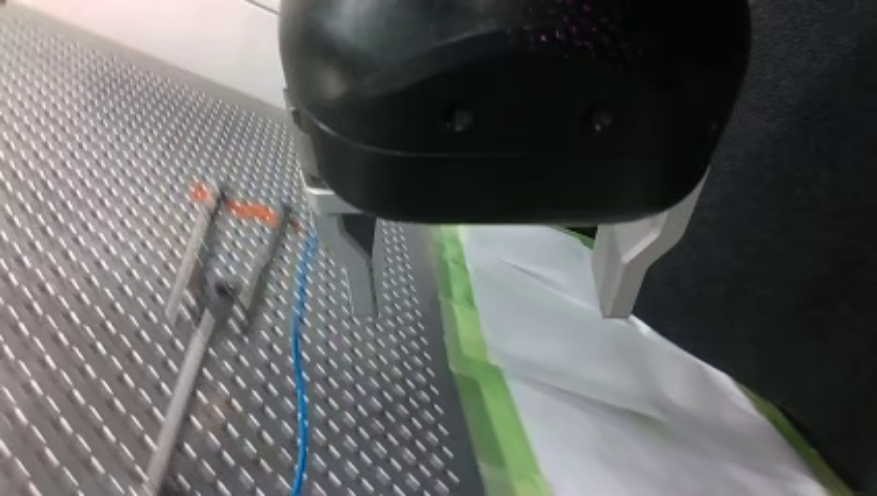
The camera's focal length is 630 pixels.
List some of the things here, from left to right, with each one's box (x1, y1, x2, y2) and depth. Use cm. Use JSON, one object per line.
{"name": "blue cord", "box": [290, 231, 319, 496], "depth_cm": 53.2}
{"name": "green tape", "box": [432, 227, 548, 496], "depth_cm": 44.4}
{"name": "white paper sheet", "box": [461, 227, 825, 496], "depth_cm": 57.7}
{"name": "green tape", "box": [738, 384, 854, 496], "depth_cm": 75.9}

